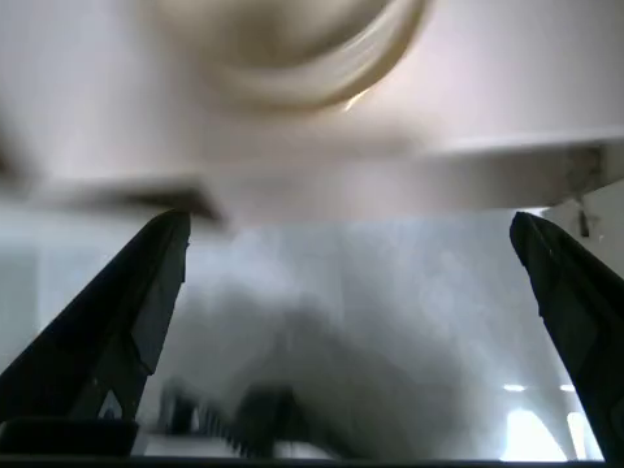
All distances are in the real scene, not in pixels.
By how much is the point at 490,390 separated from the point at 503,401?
0.022 meters

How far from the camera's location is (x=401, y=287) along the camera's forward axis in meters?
0.640

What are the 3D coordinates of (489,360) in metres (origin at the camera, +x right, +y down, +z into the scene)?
(0.254, 0.181, 0.601)

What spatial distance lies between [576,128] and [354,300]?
19.02 inches

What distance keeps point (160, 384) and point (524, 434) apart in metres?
0.579

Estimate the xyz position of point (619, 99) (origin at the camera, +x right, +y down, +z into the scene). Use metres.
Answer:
(0.146, -0.064, 0.197)

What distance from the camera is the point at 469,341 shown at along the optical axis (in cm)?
61.0

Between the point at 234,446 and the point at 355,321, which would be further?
the point at 355,321

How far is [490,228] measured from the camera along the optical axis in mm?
613

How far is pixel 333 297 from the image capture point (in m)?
0.666

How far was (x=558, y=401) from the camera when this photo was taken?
57.5cm

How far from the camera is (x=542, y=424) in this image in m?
0.578

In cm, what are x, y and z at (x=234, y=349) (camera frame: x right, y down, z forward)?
(-12.7, 18.9, 70.3)

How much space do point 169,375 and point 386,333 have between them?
380 mm

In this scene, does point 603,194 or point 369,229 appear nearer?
point 603,194

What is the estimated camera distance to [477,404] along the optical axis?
601 mm

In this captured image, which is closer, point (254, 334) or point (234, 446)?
point (234, 446)

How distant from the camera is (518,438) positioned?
58.5cm

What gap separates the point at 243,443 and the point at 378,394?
10.93 inches

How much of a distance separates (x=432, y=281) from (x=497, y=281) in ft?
0.299

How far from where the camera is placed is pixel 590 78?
0.197m
